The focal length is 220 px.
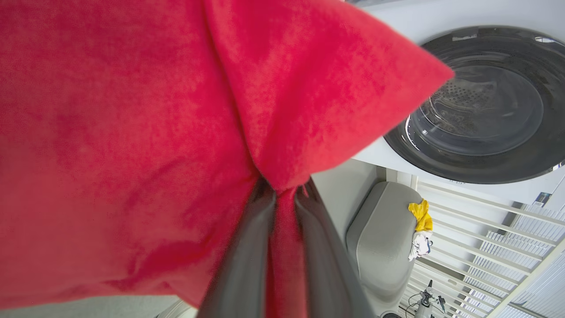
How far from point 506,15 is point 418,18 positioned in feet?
0.573

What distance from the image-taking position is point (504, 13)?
0.420 metres

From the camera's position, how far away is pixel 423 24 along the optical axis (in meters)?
0.530

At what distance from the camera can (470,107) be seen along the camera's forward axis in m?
0.505

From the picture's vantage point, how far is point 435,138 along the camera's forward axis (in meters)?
0.576

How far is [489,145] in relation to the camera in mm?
510

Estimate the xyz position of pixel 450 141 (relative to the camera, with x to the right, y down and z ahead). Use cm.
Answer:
(44.7, -4.3, 56.1)

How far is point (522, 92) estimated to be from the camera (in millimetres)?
433

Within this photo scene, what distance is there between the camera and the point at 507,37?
427 mm

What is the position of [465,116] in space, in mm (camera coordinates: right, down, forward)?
(455, -100, 519)

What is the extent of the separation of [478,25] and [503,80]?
13.5 cm

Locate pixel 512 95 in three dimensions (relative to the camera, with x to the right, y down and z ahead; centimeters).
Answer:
(50.3, -13.5, 44.5)

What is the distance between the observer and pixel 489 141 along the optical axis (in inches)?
19.98

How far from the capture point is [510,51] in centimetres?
43.6

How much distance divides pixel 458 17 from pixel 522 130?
0.964 ft
